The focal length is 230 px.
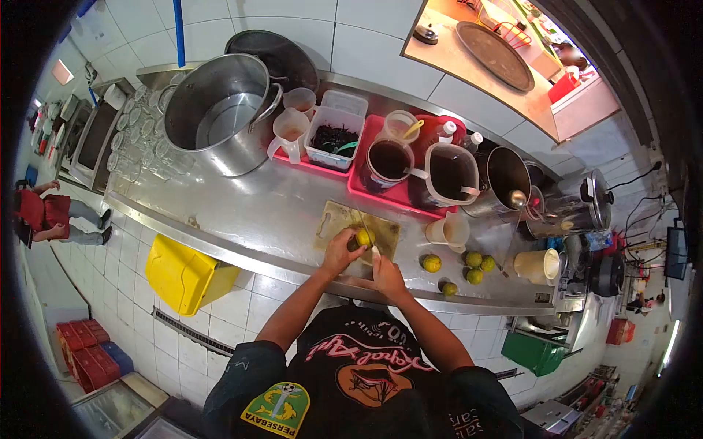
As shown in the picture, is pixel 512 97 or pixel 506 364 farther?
pixel 506 364

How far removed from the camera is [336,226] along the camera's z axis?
0.660 meters

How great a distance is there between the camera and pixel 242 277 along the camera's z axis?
134.1 centimetres

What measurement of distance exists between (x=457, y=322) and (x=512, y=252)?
3.295 ft

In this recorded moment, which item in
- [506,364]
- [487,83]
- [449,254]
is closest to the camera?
[487,83]

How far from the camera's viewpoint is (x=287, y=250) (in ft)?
2.105

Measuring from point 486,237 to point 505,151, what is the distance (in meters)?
0.328

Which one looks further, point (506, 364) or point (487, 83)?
point (506, 364)

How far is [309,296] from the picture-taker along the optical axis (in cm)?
48.3

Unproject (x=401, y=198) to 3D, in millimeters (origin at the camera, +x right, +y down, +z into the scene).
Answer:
(143, -47, 709)

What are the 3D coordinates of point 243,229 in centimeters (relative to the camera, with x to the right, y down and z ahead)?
(-35.2, 5.1, 63.5)

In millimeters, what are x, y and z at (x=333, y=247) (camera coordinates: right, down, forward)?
(-63, 91, 590)

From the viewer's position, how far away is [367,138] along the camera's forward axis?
69.5 centimetres

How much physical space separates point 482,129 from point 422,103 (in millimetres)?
226

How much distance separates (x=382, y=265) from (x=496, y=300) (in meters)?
0.528

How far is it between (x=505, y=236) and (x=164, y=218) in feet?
4.213

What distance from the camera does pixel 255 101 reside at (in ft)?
2.042

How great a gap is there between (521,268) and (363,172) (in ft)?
2.251

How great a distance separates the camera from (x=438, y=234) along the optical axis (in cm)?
62.1

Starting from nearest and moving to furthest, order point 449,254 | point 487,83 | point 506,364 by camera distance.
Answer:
point 487,83
point 449,254
point 506,364

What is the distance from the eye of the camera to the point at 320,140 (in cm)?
65.9

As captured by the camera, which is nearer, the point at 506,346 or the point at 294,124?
the point at 294,124

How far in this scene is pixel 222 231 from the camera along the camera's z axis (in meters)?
0.617
